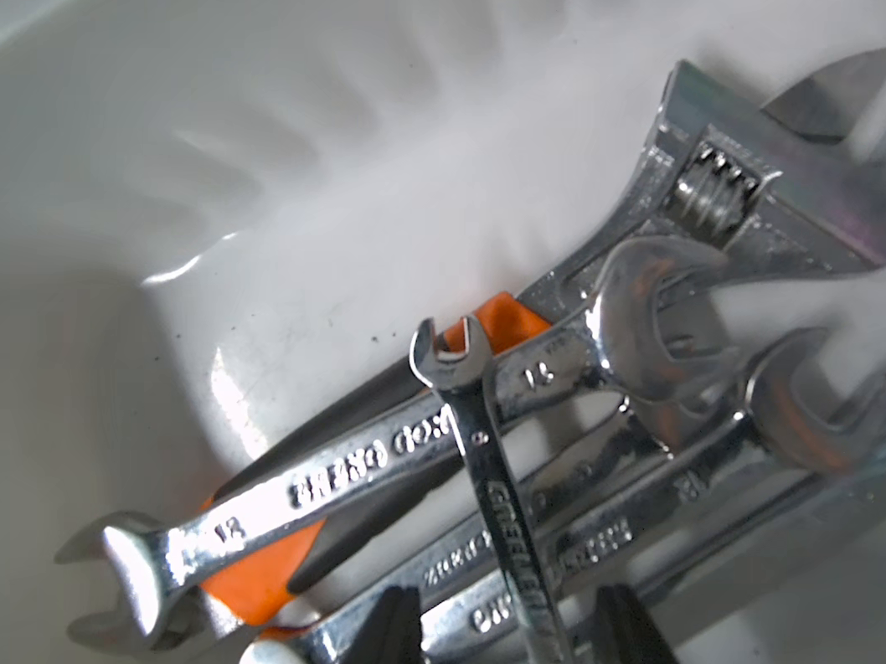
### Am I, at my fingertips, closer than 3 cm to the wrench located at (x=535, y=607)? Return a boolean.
True

